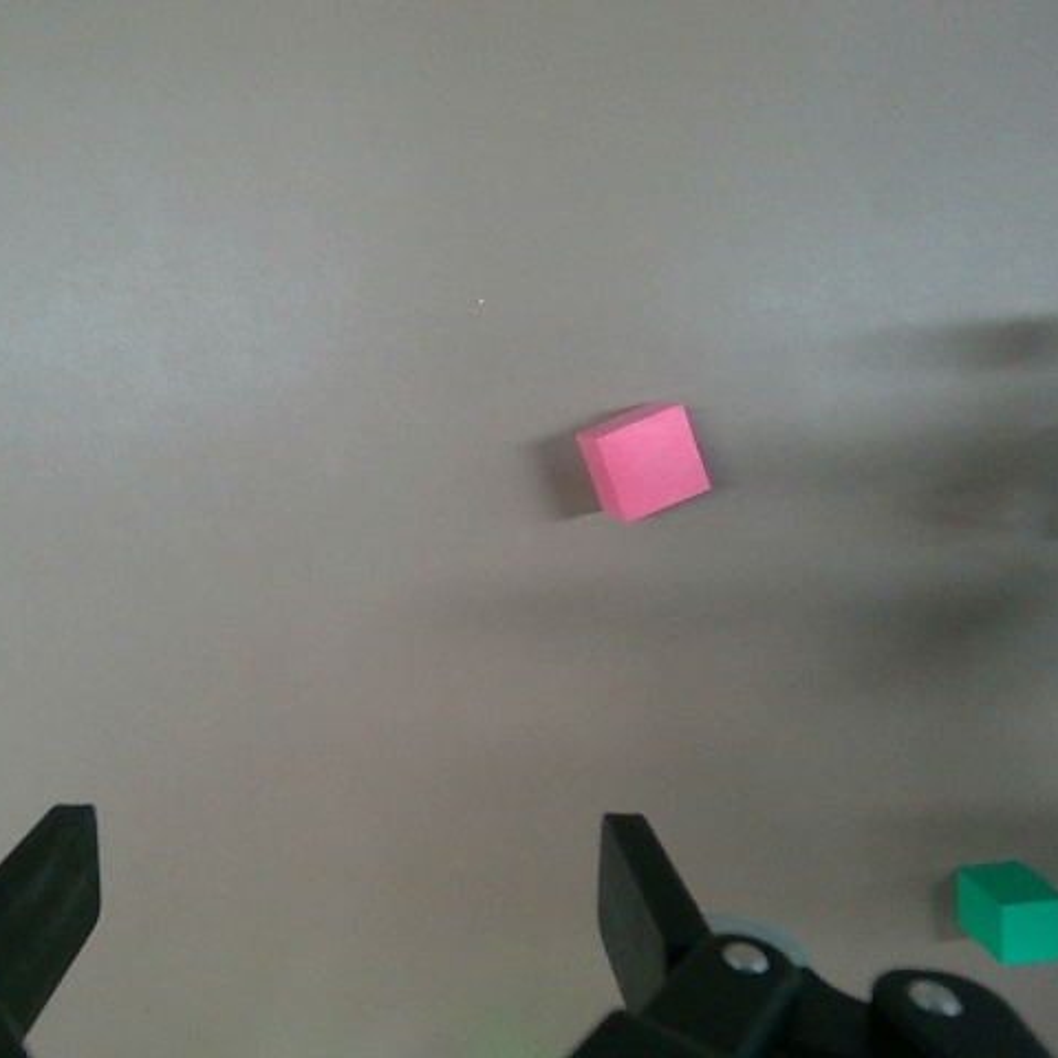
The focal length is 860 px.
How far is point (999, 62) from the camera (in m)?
0.562
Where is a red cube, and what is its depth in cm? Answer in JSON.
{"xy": [644, 461], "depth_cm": 54.7}
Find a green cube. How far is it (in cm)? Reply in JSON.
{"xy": [1010, 911], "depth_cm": 61.6}
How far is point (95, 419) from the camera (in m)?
0.597
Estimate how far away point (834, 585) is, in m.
0.625
